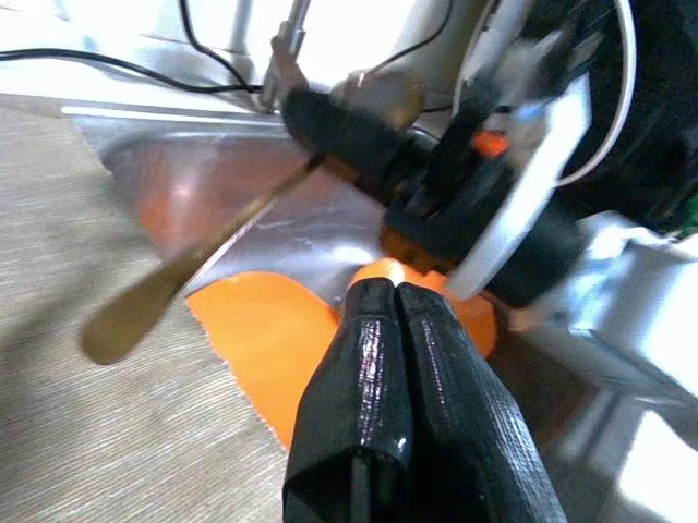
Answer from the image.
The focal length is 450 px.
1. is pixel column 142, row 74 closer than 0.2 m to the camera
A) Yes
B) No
B) No
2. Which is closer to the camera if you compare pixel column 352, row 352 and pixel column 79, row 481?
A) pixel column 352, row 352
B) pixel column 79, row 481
A) pixel column 352, row 352
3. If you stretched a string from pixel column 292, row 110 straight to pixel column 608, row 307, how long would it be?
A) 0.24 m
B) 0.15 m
B) 0.15 m
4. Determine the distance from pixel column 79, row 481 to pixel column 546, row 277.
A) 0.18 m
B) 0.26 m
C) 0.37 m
A) 0.18 m
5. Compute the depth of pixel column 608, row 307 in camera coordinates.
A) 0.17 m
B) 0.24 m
A) 0.17 m
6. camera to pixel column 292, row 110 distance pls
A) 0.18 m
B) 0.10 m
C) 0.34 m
A) 0.18 m
